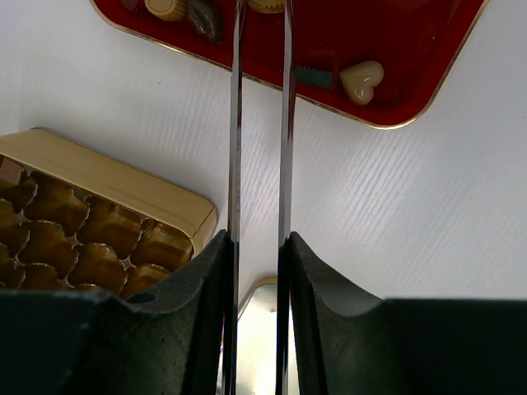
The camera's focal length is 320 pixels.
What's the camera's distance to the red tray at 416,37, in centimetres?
21 cm
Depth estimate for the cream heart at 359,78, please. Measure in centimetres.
21 cm
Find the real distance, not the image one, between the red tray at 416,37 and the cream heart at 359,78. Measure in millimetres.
45 mm
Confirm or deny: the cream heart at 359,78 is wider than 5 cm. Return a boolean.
false
